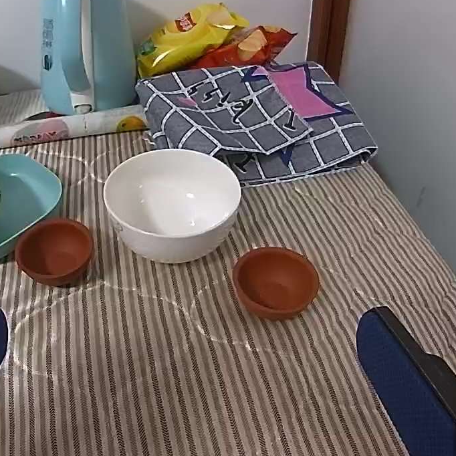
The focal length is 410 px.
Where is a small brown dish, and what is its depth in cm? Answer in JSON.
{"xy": [276, 281], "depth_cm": 34.6}
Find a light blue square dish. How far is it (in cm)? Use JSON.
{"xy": [31, 190], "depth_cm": 43.7}
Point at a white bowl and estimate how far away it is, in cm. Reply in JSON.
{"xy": [172, 202], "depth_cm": 40.6}
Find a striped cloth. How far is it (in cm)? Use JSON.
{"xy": [154, 435], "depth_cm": 24.8}
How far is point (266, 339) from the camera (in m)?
0.308
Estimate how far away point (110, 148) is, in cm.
52.2
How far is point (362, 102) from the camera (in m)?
0.679
